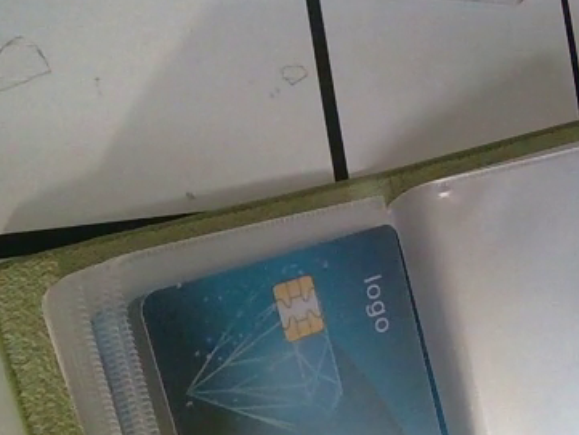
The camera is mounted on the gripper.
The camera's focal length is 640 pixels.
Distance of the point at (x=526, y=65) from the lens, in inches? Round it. The camera is 7 inches from the point at (x=526, y=65).
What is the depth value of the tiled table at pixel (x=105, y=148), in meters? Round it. 0.12 meters or so.
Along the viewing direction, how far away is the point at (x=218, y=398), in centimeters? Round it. That's 11 centimeters.
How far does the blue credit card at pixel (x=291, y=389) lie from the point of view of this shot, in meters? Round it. Approximately 0.12 meters.
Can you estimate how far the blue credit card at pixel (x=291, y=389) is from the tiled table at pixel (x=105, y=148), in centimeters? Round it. My estimate is 6 centimeters.
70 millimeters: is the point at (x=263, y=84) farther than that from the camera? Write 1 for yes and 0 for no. 1
